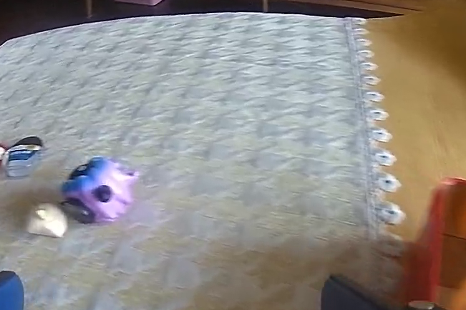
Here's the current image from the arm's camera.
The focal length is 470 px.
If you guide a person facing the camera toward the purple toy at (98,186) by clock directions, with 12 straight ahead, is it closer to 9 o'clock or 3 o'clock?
3 o'clock
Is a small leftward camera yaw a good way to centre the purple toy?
yes
